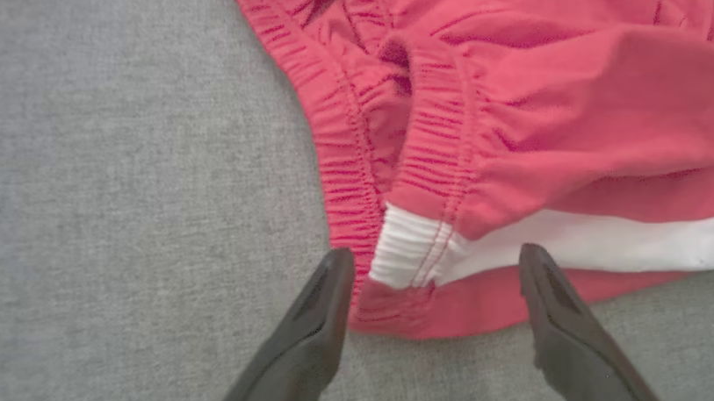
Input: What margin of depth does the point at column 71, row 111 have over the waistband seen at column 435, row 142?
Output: 39 millimetres.
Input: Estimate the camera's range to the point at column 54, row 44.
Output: 159 millimetres.
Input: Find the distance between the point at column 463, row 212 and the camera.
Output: 104 millimetres.
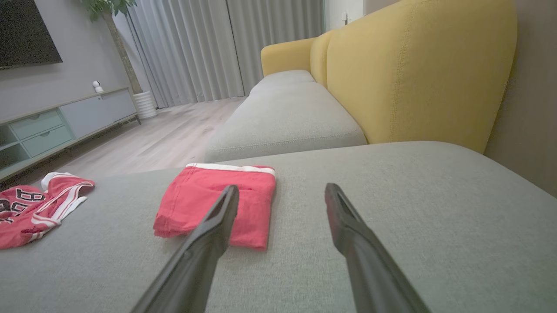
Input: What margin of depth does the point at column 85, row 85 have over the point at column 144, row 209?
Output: 2148 millimetres.
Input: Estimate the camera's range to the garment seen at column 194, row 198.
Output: 294 millimetres.
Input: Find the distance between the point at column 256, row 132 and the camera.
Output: 747 millimetres.
